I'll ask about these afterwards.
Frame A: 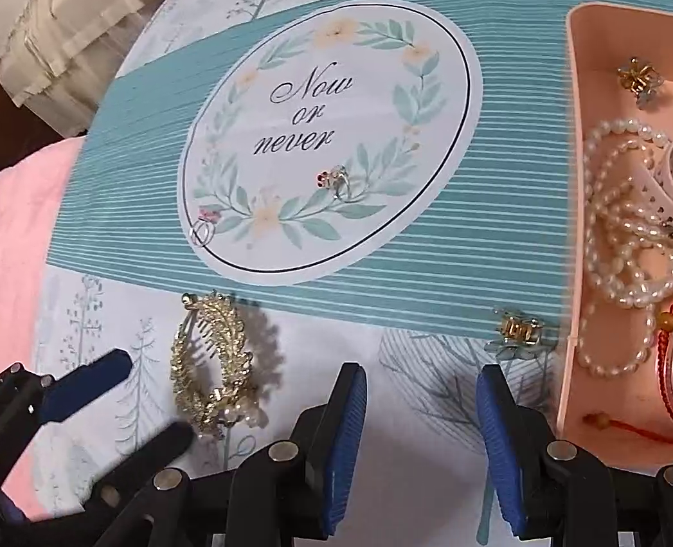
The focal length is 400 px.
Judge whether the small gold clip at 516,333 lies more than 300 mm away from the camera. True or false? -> false
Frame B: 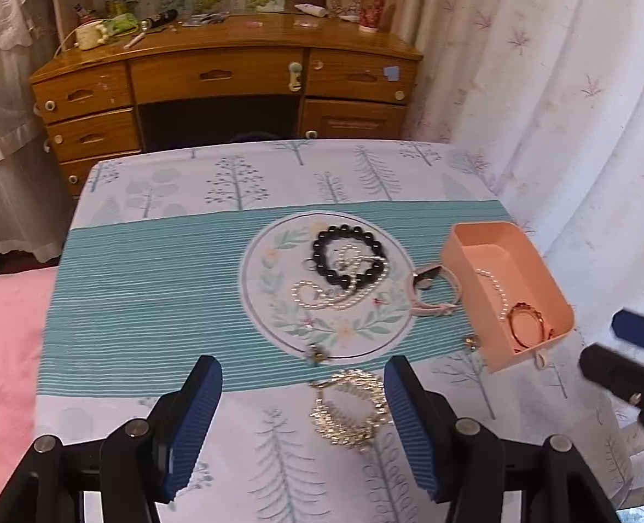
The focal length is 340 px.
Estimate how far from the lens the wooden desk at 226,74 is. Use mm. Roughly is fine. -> around 795 mm
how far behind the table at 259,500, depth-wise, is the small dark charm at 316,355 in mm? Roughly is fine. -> around 89 mm
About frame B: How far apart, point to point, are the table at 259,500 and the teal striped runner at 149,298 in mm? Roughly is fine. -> around 230 mm
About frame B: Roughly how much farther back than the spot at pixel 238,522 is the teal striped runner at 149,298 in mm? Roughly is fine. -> around 118 mm
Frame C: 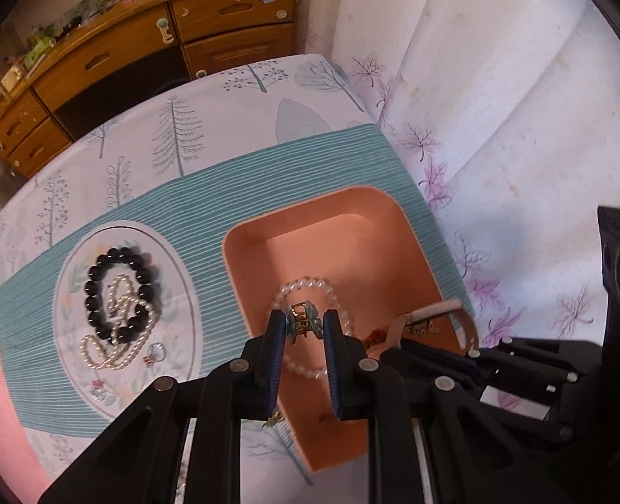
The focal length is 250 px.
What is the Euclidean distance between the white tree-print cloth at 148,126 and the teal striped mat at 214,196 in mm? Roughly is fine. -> around 151 mm
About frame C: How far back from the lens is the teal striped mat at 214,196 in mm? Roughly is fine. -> around 214 mm
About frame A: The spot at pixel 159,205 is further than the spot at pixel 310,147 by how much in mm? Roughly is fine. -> around 53 mm
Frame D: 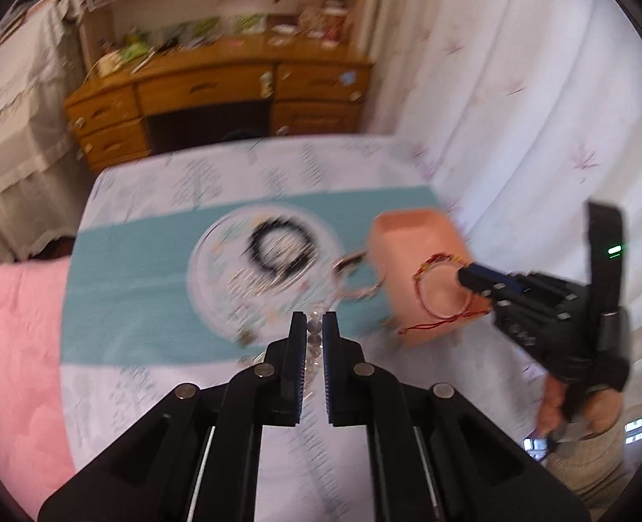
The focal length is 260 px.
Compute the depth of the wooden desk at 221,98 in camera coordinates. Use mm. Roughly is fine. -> around 710 mm
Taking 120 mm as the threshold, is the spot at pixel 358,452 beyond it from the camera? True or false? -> true
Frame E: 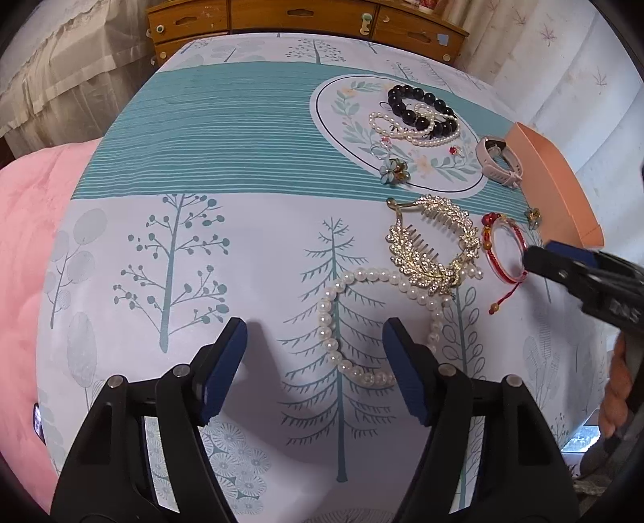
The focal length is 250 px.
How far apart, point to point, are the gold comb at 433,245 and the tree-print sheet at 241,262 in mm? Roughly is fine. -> around 127 mm
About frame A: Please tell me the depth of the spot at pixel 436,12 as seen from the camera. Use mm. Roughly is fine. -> around 200 mm
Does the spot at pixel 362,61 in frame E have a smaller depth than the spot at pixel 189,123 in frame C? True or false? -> false
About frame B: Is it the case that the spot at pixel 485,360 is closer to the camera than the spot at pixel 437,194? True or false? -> true
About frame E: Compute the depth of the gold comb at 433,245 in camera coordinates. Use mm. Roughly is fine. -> around 158 mm
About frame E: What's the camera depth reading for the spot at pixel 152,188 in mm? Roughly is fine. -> around 154 mm
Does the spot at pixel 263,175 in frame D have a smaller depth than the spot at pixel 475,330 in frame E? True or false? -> false
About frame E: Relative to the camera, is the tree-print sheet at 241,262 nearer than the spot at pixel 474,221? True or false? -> true
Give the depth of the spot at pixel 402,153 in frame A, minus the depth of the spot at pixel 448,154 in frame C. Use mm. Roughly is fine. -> -166 mm
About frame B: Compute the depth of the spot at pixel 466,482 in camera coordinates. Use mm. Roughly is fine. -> around 53 mm
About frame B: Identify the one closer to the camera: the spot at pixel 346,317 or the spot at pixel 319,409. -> the spot at pixel 319,409
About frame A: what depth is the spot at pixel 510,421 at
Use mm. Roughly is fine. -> around 84 mm
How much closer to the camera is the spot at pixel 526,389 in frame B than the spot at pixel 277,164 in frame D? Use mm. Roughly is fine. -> 123 mm
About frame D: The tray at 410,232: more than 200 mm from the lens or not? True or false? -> true
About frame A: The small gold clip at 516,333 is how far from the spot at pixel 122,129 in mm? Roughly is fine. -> around 382 mm
